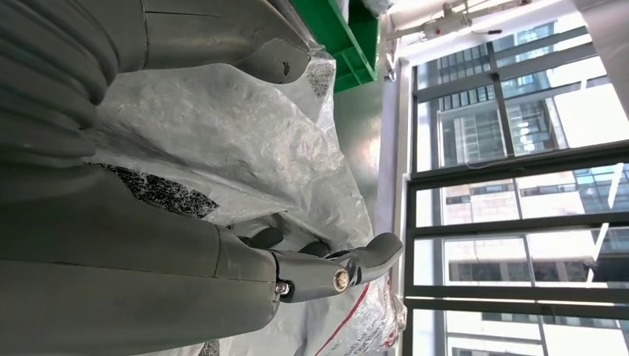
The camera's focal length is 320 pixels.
Pixel x=359, y=72 sits 0.572 meters from the camera.
From the lens, pixel x=453, y=22 is about 2.970 meters away.
Of pixel x=371, y=31 and pixel x=439, y=24, the one in front from the camera's view is pixel x=371, y=31.
